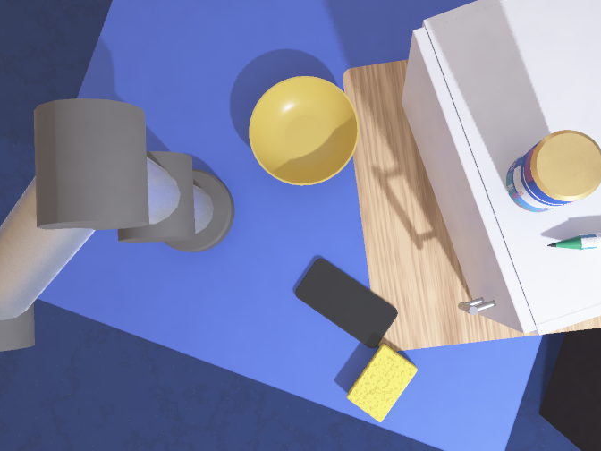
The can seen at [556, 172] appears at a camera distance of 584mm.
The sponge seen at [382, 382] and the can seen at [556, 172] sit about 507mm from each other.
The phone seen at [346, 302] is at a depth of 1029mm.
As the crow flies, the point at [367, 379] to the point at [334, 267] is 182mm.
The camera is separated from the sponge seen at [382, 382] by 987mm.
